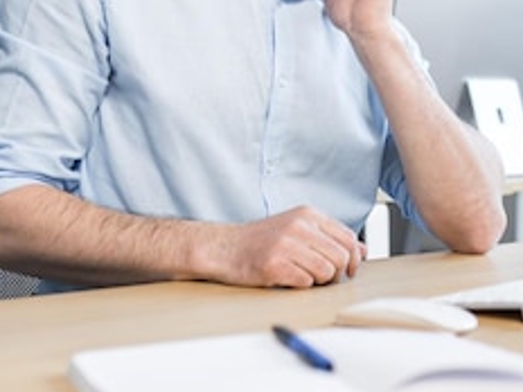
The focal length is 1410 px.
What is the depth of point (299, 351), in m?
0.969
